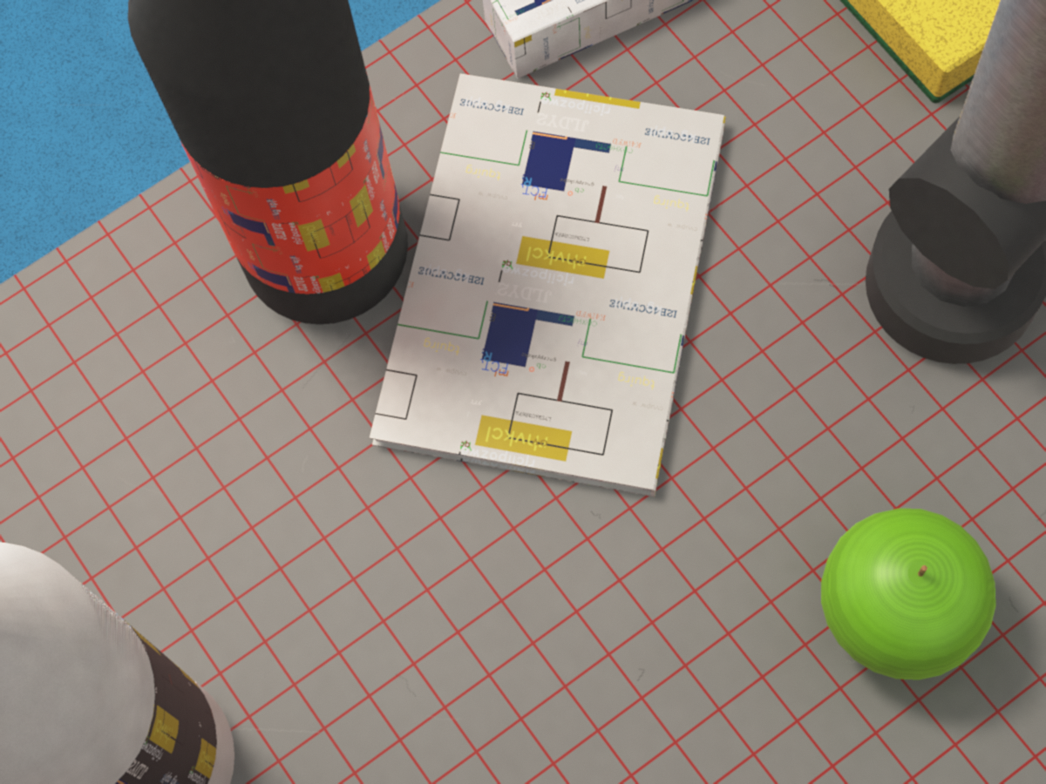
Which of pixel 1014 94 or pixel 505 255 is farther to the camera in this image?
pixel 505 255

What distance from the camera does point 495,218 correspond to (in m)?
0.910

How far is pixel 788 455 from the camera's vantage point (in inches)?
34.28

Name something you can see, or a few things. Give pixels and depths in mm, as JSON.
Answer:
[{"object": "book", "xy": [552, 285], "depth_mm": 896}]

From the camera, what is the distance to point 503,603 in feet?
2.793

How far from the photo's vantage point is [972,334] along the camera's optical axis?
85.2 cm

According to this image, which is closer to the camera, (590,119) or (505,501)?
(505,501)

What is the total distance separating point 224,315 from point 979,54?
0.415 meters

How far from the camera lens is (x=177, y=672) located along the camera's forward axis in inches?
29.60

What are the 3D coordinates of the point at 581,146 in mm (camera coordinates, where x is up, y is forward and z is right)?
(129, 922, 31)

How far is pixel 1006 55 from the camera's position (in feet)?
2.186

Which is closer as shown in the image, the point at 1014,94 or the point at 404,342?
the point at 1014,94

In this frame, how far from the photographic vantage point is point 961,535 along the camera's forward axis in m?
0.790

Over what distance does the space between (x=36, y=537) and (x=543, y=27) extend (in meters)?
0.368

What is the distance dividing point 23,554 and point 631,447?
0.336 metres

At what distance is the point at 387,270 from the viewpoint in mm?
891

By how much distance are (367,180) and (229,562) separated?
0.205m

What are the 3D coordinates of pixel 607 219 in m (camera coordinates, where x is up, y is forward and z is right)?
(0.090, 0.907, 0.044)
